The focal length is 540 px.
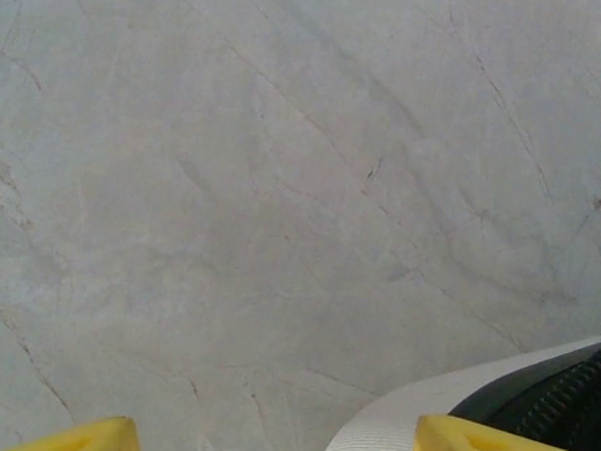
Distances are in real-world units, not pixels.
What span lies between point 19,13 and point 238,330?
0.136 metres

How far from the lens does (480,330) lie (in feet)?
0.712

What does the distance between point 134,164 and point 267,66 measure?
2.62 inches

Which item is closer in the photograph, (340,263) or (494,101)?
(340,263)

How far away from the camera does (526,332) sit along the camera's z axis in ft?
0.734

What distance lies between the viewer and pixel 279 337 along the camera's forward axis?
0.622 feet

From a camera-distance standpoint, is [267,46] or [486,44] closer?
[267,46]

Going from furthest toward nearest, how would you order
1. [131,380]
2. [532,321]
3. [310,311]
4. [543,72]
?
[543,72]
[532,321]
[310,311]
[131,380]

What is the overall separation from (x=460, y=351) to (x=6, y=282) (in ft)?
0.542

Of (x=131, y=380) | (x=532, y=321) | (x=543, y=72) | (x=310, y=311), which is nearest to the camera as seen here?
(x=131, y=380)

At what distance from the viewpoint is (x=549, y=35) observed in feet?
0.882

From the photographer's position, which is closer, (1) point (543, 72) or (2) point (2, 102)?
(2) point (2, 102)

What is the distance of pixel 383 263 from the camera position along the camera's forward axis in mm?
210

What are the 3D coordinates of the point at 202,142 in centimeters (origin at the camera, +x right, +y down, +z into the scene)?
(-3.6, -3.0, 19.8)

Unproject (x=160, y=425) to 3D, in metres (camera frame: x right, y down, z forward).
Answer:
(-0.045, 0.065, 0.170)

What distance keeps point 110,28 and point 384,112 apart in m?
0.111

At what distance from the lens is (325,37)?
22.6 cm

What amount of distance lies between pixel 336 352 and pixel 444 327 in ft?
0.154

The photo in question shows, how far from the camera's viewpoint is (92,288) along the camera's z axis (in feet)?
0.568

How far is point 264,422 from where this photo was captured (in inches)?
7.12

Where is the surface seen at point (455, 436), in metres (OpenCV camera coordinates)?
(0.023, 0.031, 0.080)

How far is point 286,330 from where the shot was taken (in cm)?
19.1

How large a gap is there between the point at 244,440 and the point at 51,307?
0.252ft
